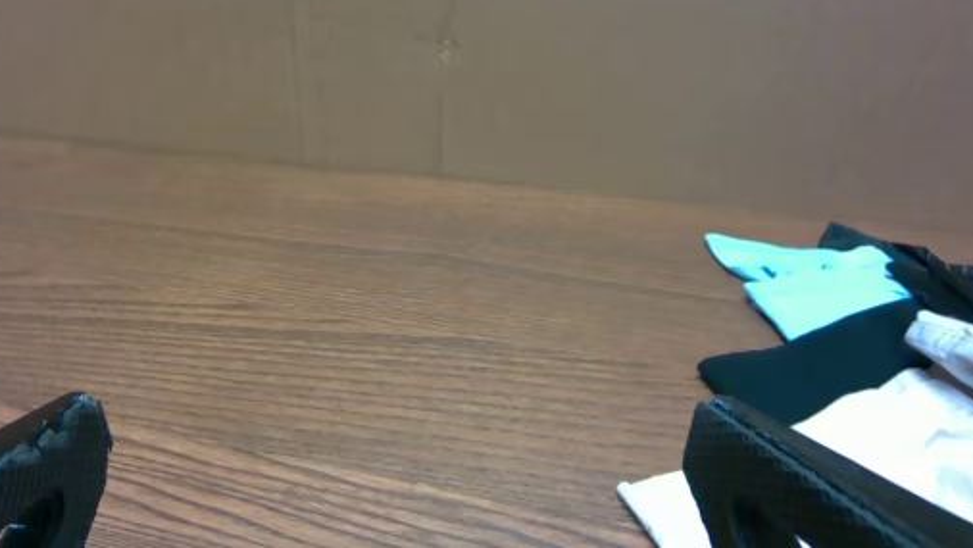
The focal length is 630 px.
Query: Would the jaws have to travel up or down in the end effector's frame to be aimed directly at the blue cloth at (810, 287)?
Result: down
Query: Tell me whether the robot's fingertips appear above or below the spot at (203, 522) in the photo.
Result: above
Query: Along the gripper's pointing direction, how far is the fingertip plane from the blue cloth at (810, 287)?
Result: 0.299 meters
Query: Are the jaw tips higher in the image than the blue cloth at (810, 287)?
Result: no
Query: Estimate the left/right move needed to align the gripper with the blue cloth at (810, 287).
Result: 0.288 meters right
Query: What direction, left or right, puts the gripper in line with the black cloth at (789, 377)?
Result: right
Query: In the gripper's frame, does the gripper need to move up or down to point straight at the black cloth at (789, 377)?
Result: down
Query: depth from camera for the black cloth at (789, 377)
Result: 0.359 meters
